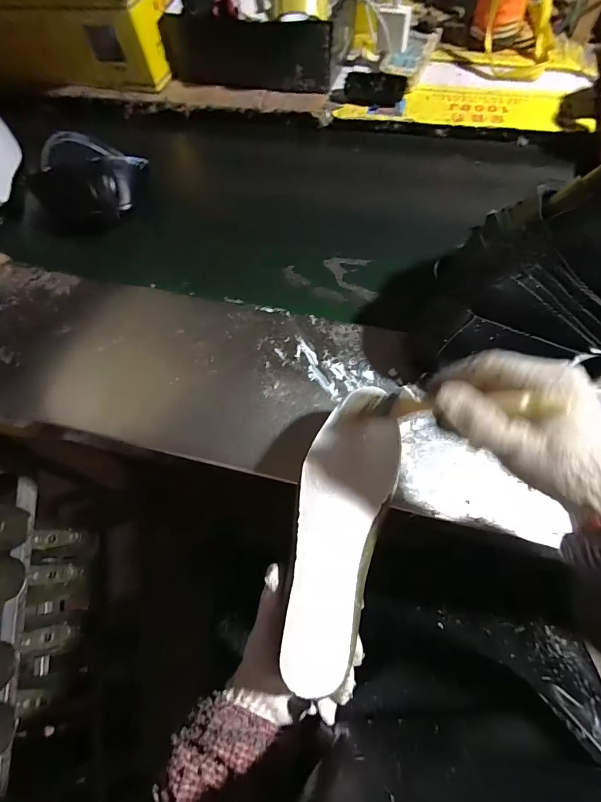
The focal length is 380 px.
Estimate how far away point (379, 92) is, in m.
0.684
